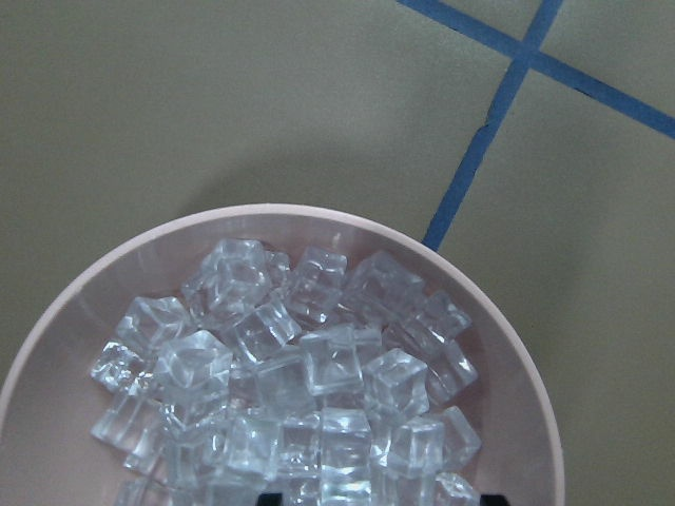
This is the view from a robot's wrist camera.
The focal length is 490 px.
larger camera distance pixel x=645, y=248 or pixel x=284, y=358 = pixel x=645, y=248
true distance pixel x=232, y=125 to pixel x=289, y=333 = 12 centimetres
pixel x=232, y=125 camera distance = 26 centimetres
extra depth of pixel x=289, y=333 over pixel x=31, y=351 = 4 centimetres
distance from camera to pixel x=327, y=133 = 26 centimetres
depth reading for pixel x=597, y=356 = 27 centimetres
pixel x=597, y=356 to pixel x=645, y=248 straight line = 6 centimetres
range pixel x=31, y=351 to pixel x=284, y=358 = 9 centimetres
